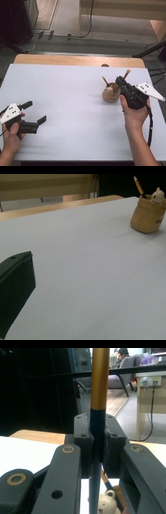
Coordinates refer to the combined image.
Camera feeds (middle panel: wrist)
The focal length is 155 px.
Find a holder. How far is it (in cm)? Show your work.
Position in the image: (149, 214)
Opposite edges: (135, 208), (162, 218)
Apparent size = sqrt((162 - 135)^2 + (218 - 208)^2) = 29 px
Physical size ≈ 6.9 cm
Depth = focal length * physical size / apparent size = 155 * 6.9 / 29 = 36.9 cm
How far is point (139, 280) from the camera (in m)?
0.247
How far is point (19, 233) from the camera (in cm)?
31.5
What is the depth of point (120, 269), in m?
0.264
